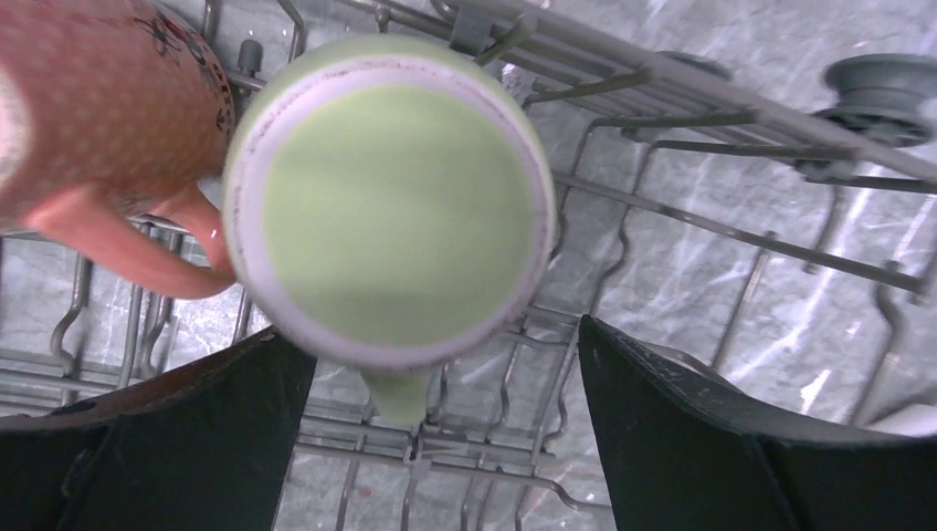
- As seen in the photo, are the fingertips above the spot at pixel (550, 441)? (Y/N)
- Y
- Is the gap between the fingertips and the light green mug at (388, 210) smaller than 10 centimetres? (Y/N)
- Y
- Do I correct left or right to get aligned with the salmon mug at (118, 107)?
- left
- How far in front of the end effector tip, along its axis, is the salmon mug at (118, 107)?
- 0.011 metres
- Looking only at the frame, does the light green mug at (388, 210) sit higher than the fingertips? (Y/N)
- Y
